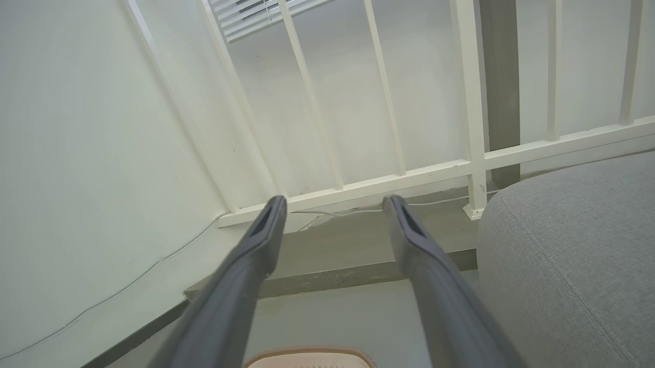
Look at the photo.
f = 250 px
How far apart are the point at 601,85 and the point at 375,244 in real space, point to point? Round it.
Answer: 78 cm.
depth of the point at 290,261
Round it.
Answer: 83 cm.
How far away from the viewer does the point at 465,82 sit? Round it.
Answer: 61 cm.
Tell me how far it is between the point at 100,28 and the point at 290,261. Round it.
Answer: 85 cm.
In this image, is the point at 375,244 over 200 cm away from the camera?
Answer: Nope.
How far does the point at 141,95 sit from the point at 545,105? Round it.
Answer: 121 cm.
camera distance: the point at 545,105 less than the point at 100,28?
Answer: Nope.
